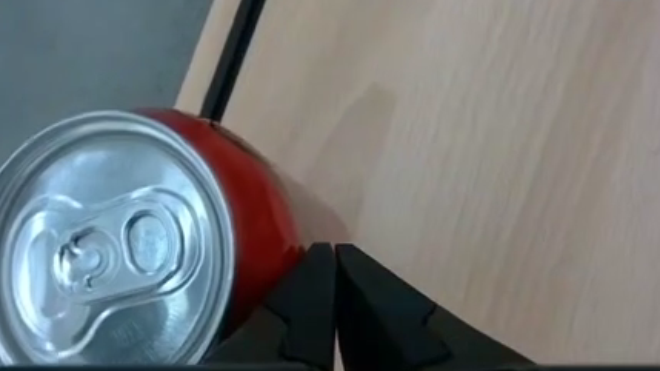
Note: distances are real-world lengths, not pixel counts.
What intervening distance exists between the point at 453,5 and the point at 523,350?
0.133 m

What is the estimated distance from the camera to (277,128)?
8.07 inches

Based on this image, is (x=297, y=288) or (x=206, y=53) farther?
(x=206, y=53)

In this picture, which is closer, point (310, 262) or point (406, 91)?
point (310, 262)

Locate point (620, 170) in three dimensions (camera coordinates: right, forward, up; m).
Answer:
(0.102, 0.185, 0.006)

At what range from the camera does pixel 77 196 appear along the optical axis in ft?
0.300

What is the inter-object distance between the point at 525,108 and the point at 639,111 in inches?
1.50

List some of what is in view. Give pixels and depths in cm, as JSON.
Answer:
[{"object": "red can", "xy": [134, 243], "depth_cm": 8.9}]

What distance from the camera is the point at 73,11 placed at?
1264 mm

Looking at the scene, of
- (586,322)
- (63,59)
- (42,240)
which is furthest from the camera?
(63,59)

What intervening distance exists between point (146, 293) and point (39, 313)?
2.3 centimetres

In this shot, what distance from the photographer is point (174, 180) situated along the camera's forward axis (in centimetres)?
8.9

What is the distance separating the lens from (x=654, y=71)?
0.189 m

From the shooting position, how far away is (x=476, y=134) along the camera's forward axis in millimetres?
195

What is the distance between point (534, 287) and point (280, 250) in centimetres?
11.9

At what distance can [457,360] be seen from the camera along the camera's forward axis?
6.0 cm

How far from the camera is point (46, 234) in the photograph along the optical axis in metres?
0.091

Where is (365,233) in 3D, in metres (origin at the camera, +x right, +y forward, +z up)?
(0.013, 0.192, -0.018)
